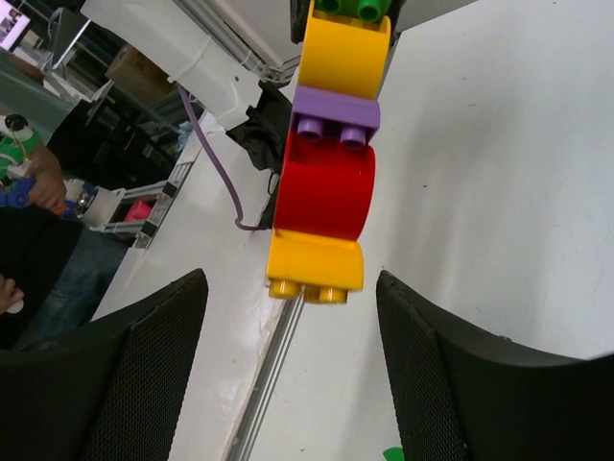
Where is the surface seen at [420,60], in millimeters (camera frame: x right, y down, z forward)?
(167, -258, 550)

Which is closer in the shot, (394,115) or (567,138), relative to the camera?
(567,138)

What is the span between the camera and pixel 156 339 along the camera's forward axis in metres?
0.099

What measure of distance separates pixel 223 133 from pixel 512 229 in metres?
0.729

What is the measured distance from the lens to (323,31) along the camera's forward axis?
134mm

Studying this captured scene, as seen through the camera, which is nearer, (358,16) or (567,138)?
(358,16)

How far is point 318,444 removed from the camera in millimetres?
363

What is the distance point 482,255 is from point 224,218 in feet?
1.540

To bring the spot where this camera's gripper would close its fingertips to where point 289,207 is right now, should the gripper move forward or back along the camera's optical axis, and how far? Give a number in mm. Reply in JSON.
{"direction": "back", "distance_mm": 25}

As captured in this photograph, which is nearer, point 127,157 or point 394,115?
point 394,115

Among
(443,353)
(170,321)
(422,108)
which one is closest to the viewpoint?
(443,353)

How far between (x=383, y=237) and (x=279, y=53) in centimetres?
58.7

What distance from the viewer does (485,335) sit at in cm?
8.7

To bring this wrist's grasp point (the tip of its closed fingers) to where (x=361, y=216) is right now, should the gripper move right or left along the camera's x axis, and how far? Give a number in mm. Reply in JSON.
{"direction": "right", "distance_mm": 24}

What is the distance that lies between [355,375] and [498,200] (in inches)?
8.74

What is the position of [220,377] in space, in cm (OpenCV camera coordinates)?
(-11.4, 18.6, 49.1)

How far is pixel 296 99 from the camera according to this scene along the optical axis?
0.133 meters

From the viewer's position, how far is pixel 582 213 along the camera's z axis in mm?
310

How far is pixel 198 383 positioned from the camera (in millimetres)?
514

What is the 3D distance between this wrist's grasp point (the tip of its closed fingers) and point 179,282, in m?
0.043

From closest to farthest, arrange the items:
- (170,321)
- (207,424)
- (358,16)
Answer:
(170,321), (358,16), (207,424)

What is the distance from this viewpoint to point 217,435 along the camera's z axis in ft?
1.463

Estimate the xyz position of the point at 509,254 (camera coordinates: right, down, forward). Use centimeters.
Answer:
(18.1, 1.7, 33.3)

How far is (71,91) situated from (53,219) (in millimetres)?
2146

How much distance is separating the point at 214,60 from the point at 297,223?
1.227 feet

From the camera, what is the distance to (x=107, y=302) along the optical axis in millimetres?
868

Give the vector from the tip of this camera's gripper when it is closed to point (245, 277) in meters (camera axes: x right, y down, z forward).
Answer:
(-0.087, 0.045, 0.414)
